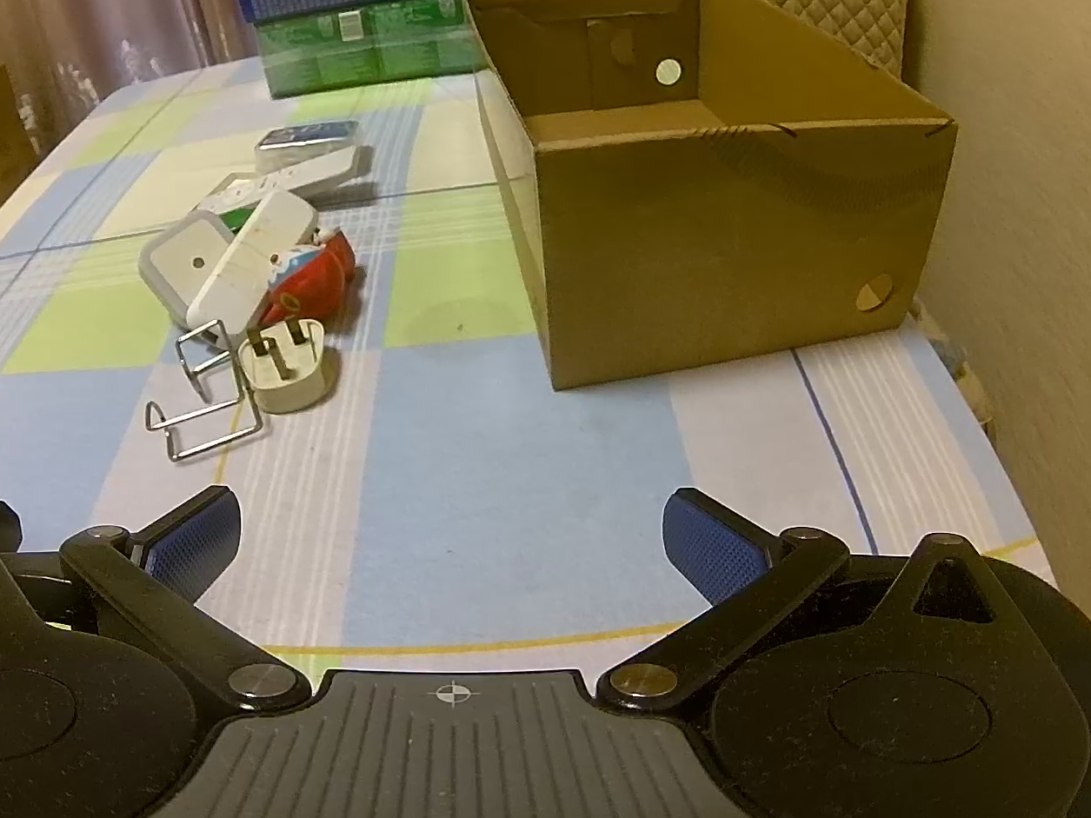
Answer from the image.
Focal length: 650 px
Query: Set the gripper width for the white plug located at (x=287, y=369): how wide is it (centimeters)? Just the number.
Result: 4.4
Query: Between the white plug located at (x=287, y=369) and the cardboard box located at (x=750, y=200), which is further from where the shot was taken?
Result: white plug
